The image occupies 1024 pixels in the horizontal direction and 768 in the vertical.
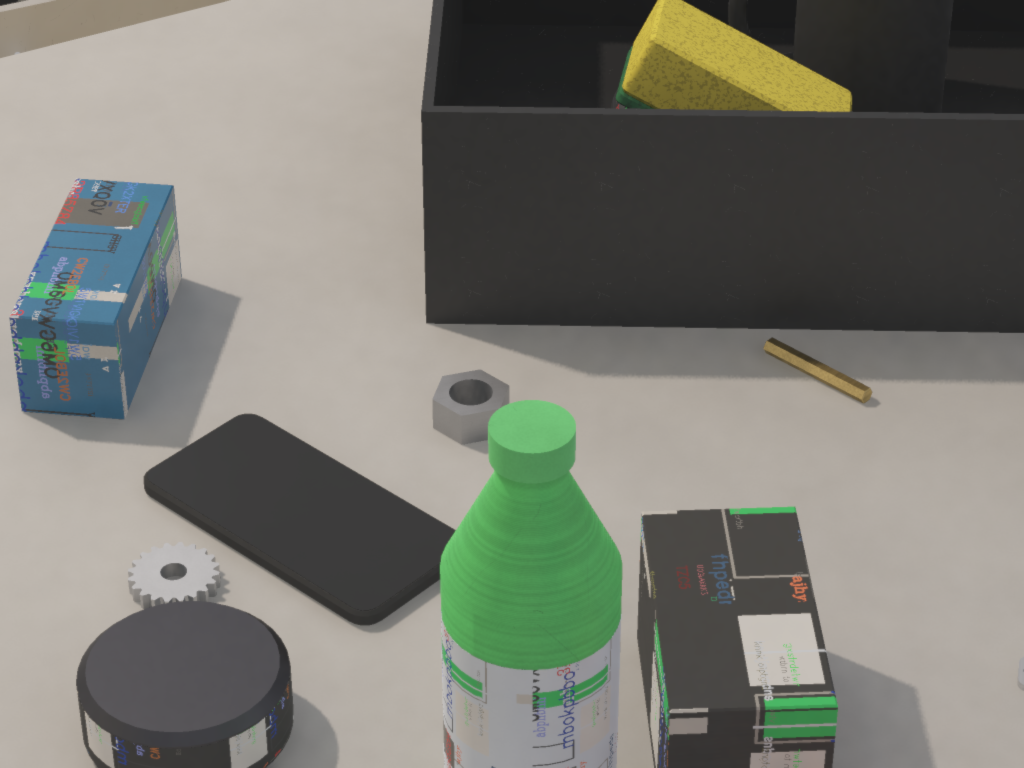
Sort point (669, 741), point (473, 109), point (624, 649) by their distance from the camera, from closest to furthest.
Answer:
point (669, 741)
point (624, 649)
point (473, 109)

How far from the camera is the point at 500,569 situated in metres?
0.938

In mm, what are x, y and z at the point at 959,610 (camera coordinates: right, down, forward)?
(191, 97, 1161)

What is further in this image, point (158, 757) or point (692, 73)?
point (692, 73)

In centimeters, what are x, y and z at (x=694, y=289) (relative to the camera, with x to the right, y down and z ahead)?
(8.8, -4.6, 131.5)

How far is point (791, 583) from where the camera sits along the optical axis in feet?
3.506

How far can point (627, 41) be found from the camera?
1.550 meters

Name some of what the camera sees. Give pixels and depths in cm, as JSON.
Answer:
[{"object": "nut", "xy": [467, 405], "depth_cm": 125.0}]

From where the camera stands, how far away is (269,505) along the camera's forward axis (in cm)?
120.5

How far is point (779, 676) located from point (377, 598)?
20.5cm

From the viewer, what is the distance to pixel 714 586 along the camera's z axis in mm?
1067

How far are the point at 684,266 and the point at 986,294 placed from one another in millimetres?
146

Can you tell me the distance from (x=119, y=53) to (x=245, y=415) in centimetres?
36.5

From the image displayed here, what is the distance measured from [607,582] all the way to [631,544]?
0.809ft

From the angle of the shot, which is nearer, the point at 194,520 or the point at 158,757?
the point at 158,757

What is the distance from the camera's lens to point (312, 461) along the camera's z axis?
1230mm

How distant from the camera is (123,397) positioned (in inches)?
49.71

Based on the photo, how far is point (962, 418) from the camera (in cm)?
127.0
